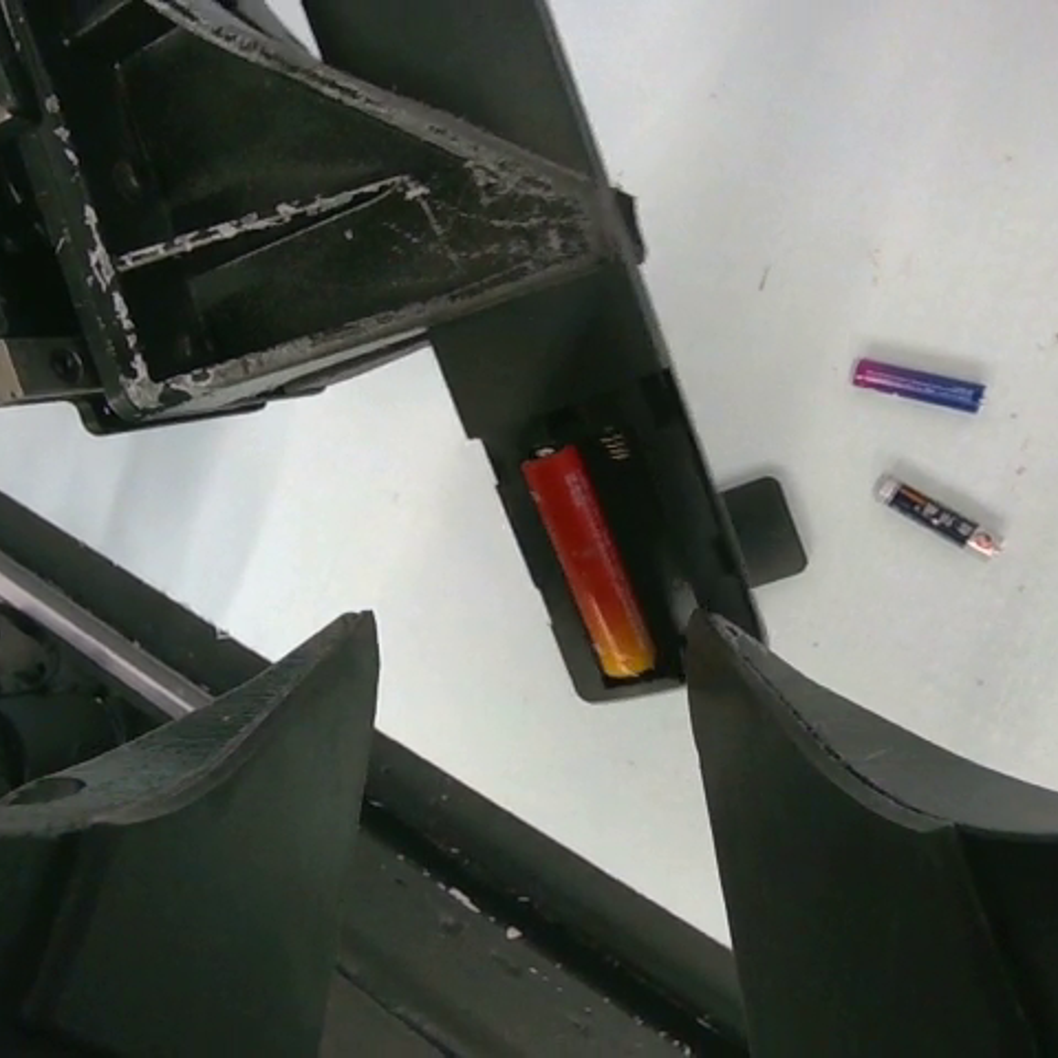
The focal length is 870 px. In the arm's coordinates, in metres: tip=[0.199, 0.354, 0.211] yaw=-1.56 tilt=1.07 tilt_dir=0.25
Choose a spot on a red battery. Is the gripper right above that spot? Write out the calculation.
Red battery: pixel (560, 486)
Where the gripper would land: (546, 632)
Gap right in the picture ~ 0.008 m
Gap up in the picture ~ 0.024 m
Picture right, in the arm's axes = (cos(yaw), sin(yaw)) = (cos(-1.56), sin(-1.56)) = (0.011, -1.000)
Picture up, in the arm's axes = (-sin(yaw), cos(yaw)) = (1.000, 0.011)
Move = gap right * picture right + gap up * picture up = 0.008 * (0.011, -1.000) + 0.024 * (1.000, 0.011) = (0.024, -0.008) m
Goal = tip + move = (0.199, 0.354) + (0.024, -0.008) = (0.223, 0.346) m
Distance to move = sqrt(0.024**2 + (-0.008)**2) = 0.025 m
Lined up (within 0.02 m)? 0.025 >= 0.02, so no
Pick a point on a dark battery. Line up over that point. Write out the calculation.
Dark battery: pixel (904, 497)
Where the gripper would land: (546, 632)
Gap right in the picture ~ 0.059 m
Gap up in the picture ~ 0.048 m
Picture right, in the arm's axes = (cos(yaw), sin(yaw)) = (cos(-1.56), sin(-1.56)) = (0.011, -1.000)
Picture up, in the arm's axes = (-sin(yaw), cos(yaw)) = (1.000, 0.011)
Move = gap right * picture right + gap up * picture up = 0.059 * (0.011, -1.000) + 0.048 * (1.000, 0.011) = (0.049, -0.058) m
Goal = tip + move = (0.199, 0.354) + (0.049, -0.058) = (0.248, 0.296) m
Distance to move = sqrt(0.049**2 + (-0.058)**2) = 0.076 m
Lined up already (within 0.02 m)? 0.076 >= 0.02, so no
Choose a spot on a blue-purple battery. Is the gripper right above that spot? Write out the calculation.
Blue-purple battery: pixel (878, 375)
Where the gripper would land: (546, 632)
Gap right in the picture ~ 0.052 m
Gap up in the picture ~ 0.091 m
Picture right, in the arm's axes = (cos(yaw), sin(yaw)) = (cos(-1.56), sin(-1.56)) = (0.011, -1.000)
Picture up, in the arm's axes = (-sin(yaw), cos(yaw)) = (1.000, 0.011)
Move = gap right * picture right + gap up * picture up = 0.052 * (0.011, -1.000) + 0.091 * (1.000, 0.011) = (0.092, -0.051) m
Goal = tip + move = (0.199, 0.354) + (0.092, -0.051) = (0.291, 0.303) m
Distance to move = sqrt(0.092**2 + (-0.051)**2) = 0.105 m
Lined up (within 0.02 m)? 0.105 >= 0.02, so no
